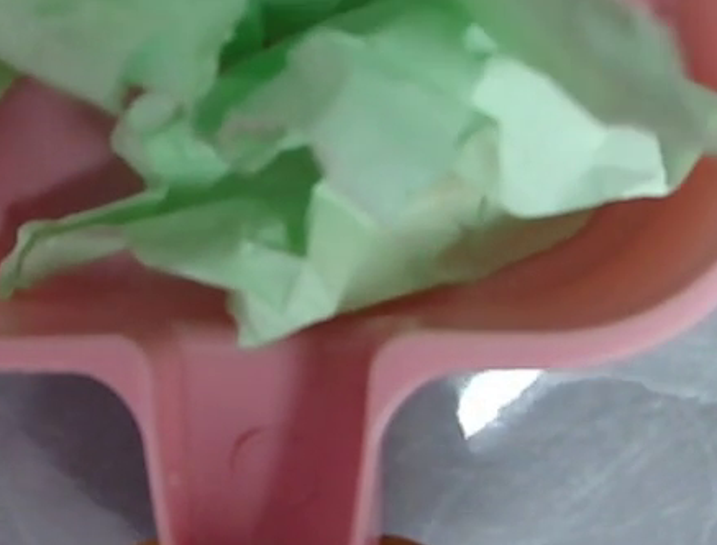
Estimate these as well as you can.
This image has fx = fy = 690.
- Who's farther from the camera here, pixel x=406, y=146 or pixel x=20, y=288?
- pixel x=20, y=288
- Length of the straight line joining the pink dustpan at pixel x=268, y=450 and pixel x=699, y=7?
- 8 cm
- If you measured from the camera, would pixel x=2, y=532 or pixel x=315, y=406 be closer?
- pixel x=315, y=406
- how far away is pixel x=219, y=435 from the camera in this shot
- 7 cm
